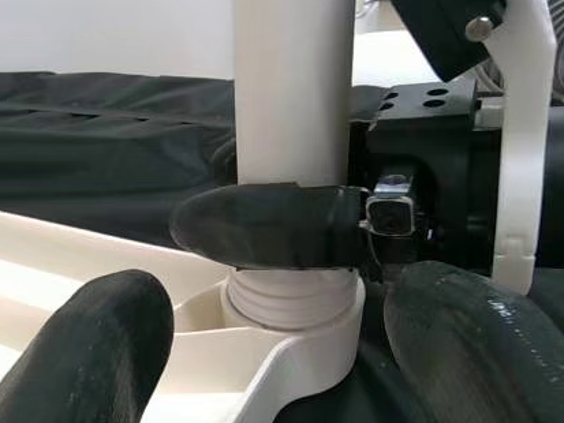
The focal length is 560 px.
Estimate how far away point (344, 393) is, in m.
0.21
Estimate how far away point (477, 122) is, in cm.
14.9
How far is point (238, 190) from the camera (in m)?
0.17
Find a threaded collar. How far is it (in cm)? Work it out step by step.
Location: (291, 302)
Opposite edges: (230, 300), (354, 299)
Size in the image = sqrt((354 - 230)^2 + (300 - 299)^2) = 124 px
True size: about 4.4 cm
Depth = focal length * true size / size in the image = 560 * 4.4 / 124 = 19.9 cm
